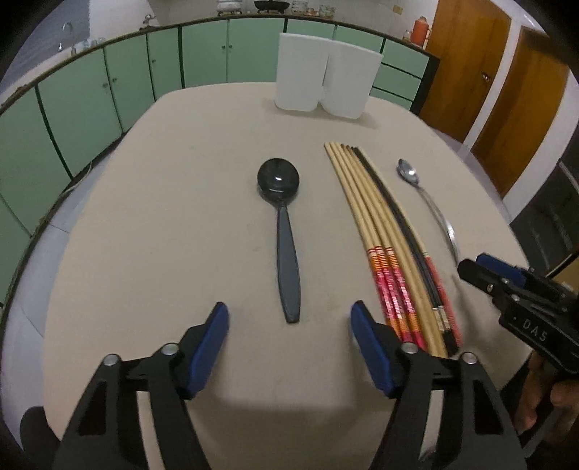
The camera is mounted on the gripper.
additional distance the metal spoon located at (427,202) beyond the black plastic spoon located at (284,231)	5.5 cm
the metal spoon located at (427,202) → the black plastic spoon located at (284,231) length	17.2 cm
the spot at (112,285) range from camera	12.2 cm
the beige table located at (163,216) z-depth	16.1 cm
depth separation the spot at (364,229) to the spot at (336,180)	3.5 cm
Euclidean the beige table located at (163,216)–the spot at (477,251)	31.8 cm
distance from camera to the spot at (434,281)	15.1 cm
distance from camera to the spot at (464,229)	19.9 cm
